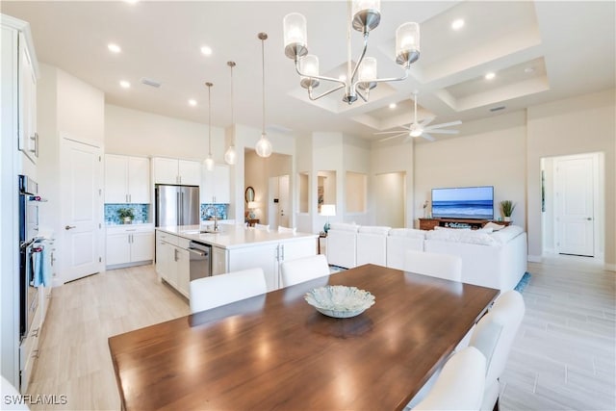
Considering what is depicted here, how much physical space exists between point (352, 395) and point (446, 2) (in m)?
3.53

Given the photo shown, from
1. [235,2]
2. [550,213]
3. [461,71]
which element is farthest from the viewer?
[550,213]

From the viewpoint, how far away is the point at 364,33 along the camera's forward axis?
1450 millimetres

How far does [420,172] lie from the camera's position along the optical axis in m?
7.60

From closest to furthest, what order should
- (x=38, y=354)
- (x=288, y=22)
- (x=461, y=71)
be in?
1. (x=288, y=22)
2. (x=38, y=354)
3. (x=461, y=71)

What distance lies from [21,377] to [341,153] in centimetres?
702

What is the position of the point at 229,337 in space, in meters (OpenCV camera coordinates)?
(-0.32, 0.54, 1.05)

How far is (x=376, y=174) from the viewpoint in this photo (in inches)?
337

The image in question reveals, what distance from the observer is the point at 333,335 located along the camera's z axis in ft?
3.54

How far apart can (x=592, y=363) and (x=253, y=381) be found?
2885 millimetres

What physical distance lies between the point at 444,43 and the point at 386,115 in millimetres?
3178

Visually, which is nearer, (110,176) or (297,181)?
(110,176)

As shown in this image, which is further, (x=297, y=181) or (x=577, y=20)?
(x=297, y=181)

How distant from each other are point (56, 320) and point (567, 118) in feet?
28.7

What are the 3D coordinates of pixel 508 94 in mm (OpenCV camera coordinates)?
(4036, -2226, 5195)

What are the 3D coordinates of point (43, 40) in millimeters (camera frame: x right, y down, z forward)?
(-3370, -2099, 3295)

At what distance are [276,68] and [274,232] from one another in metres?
2.51

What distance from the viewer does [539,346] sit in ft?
7.65

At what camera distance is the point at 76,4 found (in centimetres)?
273

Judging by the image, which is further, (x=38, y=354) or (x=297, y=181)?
(x=297, y=181)

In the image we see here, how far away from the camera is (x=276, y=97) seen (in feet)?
16.5

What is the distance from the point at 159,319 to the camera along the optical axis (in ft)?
9.37

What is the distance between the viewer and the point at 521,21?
10.9 feet
